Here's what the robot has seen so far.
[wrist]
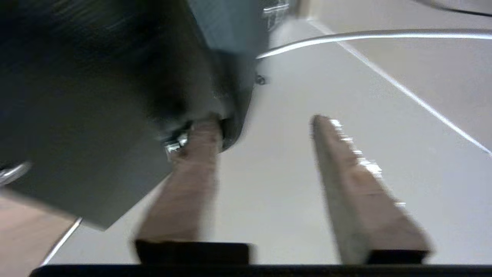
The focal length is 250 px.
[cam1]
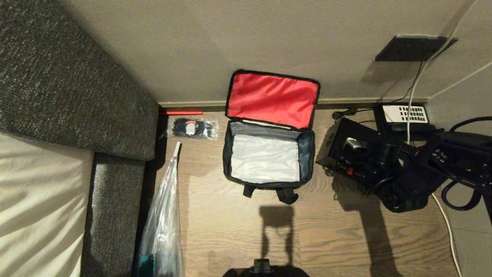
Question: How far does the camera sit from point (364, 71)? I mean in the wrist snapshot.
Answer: About 45.7cm.

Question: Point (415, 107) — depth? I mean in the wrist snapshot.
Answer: About 43.3cm.

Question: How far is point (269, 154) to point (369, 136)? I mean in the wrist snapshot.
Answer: About 18.3cm.

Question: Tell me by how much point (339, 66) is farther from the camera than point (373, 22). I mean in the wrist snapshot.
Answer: About 9.2cm.

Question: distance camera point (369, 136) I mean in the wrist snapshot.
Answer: About 43.9cm.

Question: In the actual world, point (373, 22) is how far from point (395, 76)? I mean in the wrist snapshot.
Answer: About 11.7cm.

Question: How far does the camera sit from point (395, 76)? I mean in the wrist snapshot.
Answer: About 43.7cm.

